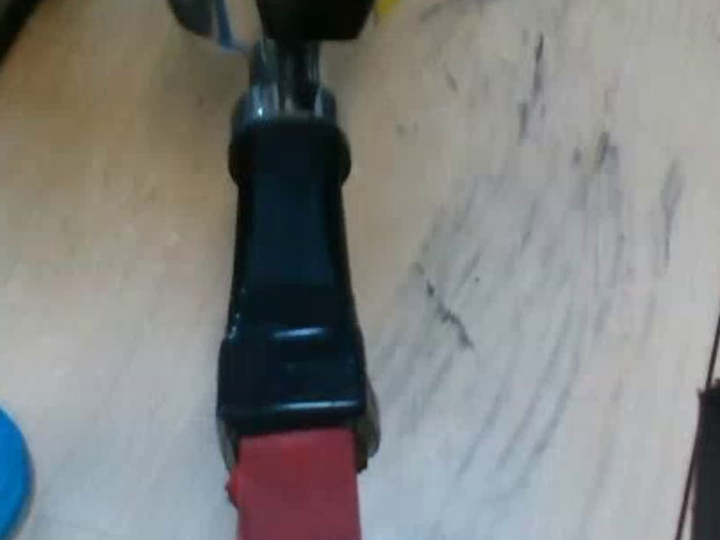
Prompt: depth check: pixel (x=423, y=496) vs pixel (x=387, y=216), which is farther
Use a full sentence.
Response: Of pixel (x=423, y=496) and pixel (x=387, y=216), the one sitting further away is pixel (x=387, y=216).

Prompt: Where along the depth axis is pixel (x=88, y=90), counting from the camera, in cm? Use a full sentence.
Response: Pixel (x=88, y=90) appears at a camera distance of 37.0 centimeters.

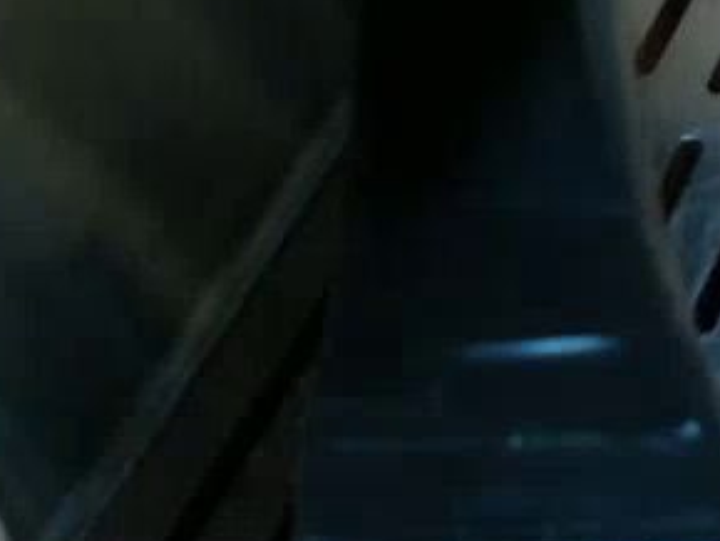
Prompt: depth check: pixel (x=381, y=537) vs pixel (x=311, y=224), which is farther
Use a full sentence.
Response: Of pixel (x=381, y=537) and pixel (x=311, y=224), the one sitting further away is pixel (x=311, y=224).

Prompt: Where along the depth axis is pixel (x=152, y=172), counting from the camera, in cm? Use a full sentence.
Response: Pixel (x=152, y=172) appears at a camera distance of 24.9 centimeters.

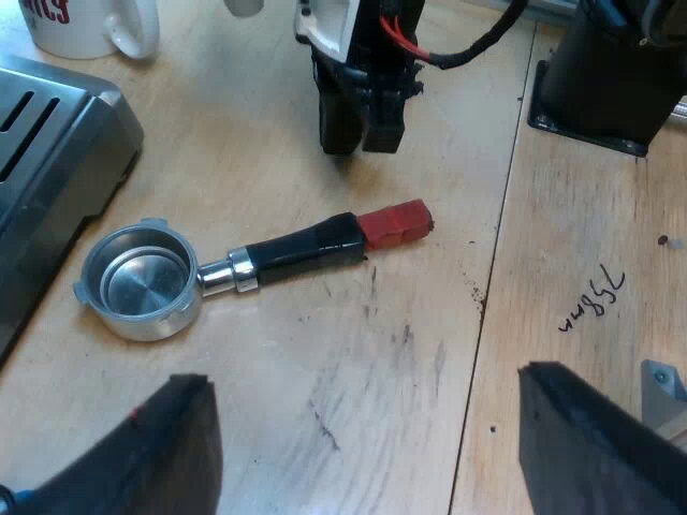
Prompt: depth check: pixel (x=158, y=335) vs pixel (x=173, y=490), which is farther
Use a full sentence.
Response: Of pixel (x=158, y=335) and pixel (x=173, y=490), the one sitting further away is pixel (x=158, y=335).

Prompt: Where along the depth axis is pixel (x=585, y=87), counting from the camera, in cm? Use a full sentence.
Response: Pixel (x=585, y=87) appears at a camera distance of 46.8 centimeters.

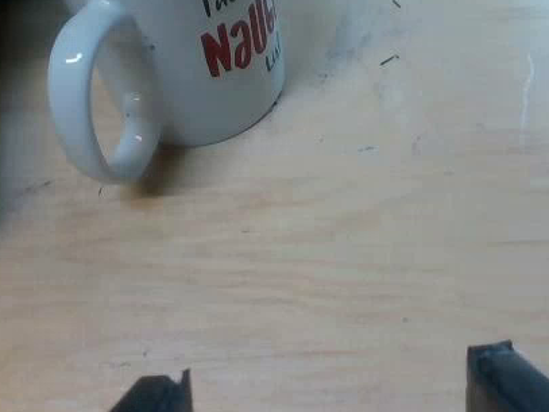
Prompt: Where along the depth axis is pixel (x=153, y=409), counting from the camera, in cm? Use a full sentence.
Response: Pixel (x=153, y=409) appears at a camera distance of 10.9 centimeters.

